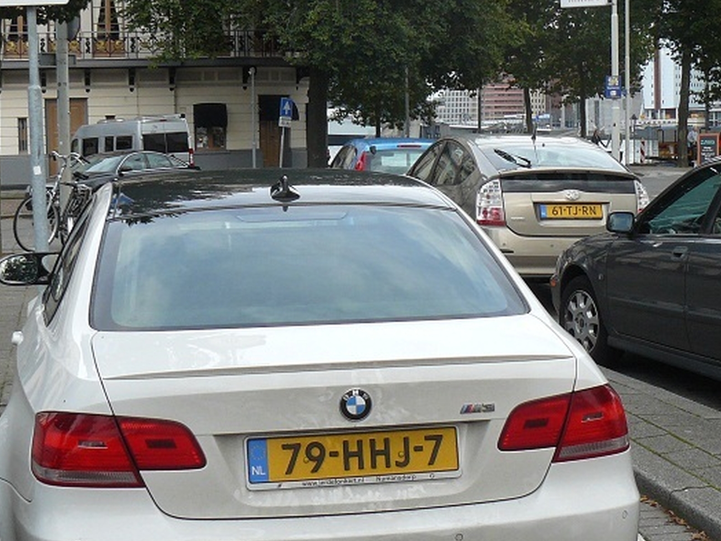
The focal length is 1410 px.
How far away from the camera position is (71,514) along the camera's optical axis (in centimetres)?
353

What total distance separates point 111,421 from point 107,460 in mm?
95

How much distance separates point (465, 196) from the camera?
42.7ft

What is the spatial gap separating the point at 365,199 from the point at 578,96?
74.4 meters

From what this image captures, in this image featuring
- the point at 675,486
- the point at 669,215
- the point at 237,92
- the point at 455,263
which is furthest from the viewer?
the point at 237,92

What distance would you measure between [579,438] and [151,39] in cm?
4627

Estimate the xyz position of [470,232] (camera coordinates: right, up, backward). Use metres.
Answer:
(0.36, 0.13, -4.62)

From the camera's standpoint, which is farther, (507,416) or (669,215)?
(669,215)

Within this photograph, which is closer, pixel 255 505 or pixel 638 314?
pixel 255 505

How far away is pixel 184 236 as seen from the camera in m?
4.41

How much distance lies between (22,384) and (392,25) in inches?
1417

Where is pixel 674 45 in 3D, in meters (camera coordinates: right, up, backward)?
(13.76, 9.87, -61.85)

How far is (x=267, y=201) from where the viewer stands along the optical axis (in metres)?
4.68

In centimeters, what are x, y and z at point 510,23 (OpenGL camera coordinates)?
(480, 790, -4505)

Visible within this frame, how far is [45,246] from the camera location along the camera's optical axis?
1266 cm

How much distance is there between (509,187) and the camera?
41.2ft

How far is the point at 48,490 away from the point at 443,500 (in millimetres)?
1002

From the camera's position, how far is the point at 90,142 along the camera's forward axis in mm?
45977

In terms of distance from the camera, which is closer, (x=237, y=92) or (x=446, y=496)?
(x=446, y=496)

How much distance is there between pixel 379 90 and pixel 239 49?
8.72 meters

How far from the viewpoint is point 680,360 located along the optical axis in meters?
8.33

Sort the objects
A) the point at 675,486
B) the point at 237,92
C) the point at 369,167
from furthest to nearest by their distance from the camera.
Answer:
the point at 237,92 > the point at 369,167 > the point at 675,486

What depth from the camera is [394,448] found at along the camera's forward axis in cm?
361
